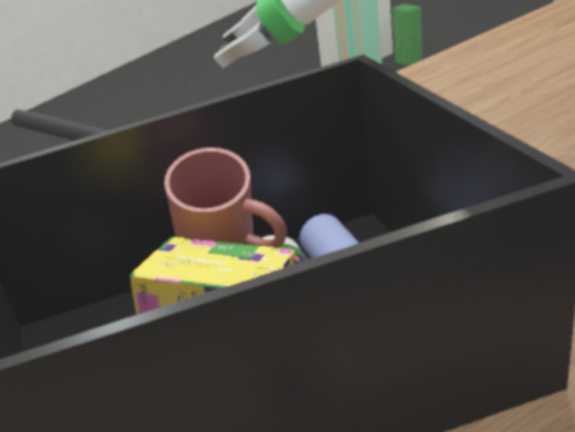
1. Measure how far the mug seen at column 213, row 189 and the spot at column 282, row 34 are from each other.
28.2cm.
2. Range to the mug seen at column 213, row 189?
63.5cm.
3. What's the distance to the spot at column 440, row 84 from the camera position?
104.5cm.
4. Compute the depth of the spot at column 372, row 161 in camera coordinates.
72.2cm.
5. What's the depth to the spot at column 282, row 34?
84.0cm.
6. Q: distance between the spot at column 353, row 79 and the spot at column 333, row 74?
2.2cm.
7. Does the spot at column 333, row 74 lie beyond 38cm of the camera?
Yes.
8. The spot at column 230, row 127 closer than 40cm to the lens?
No.
